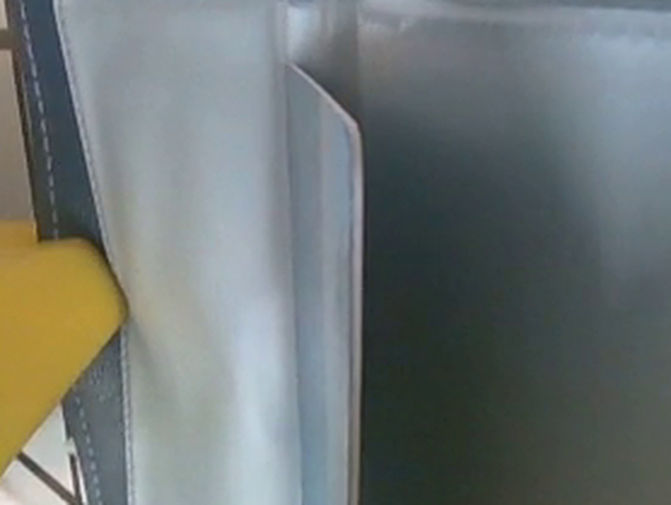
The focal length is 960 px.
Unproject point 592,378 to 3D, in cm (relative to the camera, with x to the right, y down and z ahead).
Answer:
(2.3, 1.1, 8.6)

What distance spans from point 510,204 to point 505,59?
0.53 inches

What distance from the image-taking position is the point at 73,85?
0.149 metres

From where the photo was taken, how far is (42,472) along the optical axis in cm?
22.4

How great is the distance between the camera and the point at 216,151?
0.126 metres

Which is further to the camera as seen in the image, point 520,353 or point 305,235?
point 305,235

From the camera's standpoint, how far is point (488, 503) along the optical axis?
0.100 m

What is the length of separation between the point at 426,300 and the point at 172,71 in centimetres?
5.1

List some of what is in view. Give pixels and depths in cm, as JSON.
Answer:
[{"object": "thin white credit card", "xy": [327, 295], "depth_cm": 11.4}]

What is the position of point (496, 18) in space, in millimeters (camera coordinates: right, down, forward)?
(15, -21, 87)

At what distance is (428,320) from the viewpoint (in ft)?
0.335

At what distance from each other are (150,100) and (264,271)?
3.2 cm

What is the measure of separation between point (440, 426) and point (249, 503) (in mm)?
47

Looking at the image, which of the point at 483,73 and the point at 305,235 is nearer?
the point at 483,73

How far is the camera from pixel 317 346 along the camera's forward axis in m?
0.118

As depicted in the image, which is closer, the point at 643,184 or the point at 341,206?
the point at 643,184

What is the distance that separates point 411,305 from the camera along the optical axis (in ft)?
0.341

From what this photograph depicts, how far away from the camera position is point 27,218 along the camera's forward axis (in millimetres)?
196
